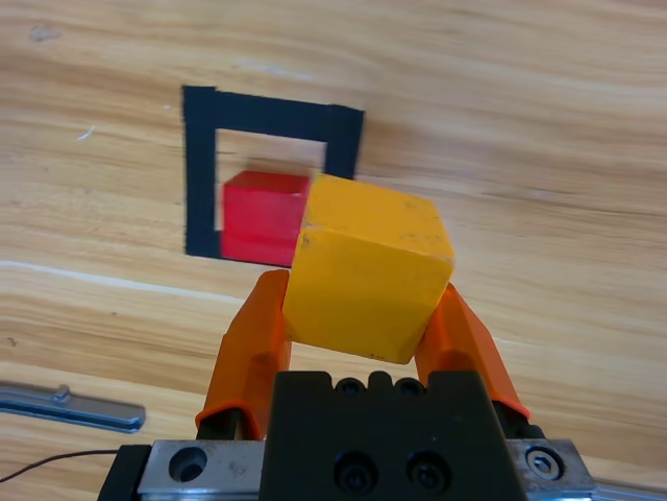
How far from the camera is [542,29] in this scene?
198 mm

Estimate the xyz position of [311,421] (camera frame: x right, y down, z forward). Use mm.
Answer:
(-4, 28, 71)

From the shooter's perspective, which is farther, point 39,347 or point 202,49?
point 39,347

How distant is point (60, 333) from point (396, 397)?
31.4 centimetres

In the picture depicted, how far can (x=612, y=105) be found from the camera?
0.209 meters

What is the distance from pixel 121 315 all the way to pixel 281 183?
16.5 cm

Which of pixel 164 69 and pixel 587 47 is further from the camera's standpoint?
pixel 164 69

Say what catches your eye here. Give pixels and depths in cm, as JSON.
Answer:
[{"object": "yellow cube", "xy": [368, 273], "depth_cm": 11.3}, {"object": "tape square", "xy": [201, 179], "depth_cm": 24.5}, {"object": "metal strip", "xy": [68, 406], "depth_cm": 31.7}]

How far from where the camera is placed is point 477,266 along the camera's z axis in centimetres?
25.3

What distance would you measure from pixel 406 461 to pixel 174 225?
0.230 meters

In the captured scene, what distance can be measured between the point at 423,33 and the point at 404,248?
0.487ft

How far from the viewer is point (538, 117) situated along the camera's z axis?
0.705ft

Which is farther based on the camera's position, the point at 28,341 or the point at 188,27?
the point at 28,341

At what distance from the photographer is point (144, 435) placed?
1.114 ft

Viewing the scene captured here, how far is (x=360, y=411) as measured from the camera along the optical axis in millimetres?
73

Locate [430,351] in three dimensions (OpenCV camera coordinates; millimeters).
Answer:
(27, 25, 113)

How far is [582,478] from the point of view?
73mm

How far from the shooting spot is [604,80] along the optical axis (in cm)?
20.5
